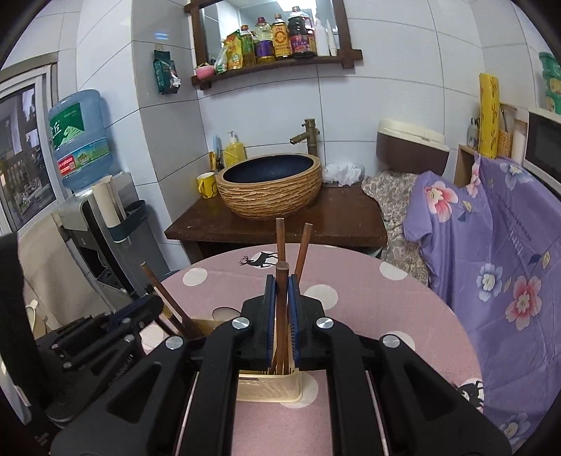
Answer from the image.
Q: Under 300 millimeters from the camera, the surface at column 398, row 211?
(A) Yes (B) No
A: (B)
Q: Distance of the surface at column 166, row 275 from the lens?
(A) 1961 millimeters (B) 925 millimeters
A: (B)
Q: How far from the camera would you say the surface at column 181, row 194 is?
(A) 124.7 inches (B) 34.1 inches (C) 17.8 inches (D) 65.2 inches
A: (B)
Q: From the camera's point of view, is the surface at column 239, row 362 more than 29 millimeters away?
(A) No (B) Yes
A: (B)
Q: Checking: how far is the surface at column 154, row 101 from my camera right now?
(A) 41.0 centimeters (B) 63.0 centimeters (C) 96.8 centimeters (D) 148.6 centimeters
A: (B)
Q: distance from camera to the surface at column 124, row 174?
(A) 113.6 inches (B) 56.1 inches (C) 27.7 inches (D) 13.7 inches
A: (C)
